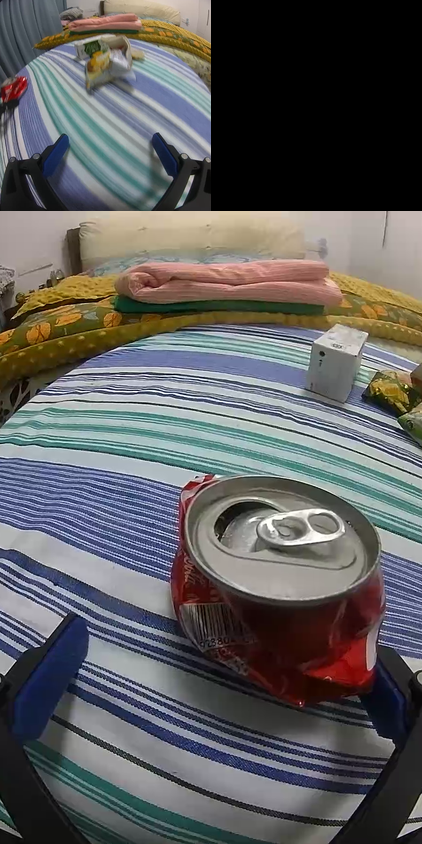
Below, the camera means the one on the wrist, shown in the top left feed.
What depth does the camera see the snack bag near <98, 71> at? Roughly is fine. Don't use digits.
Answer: one hundred fifty-nine millimetres
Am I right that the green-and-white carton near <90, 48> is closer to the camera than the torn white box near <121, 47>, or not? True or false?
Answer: false
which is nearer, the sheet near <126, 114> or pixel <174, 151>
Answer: pixel <174, 151>
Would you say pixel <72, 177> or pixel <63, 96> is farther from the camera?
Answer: pixel <63, 96>
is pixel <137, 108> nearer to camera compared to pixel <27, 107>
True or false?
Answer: true
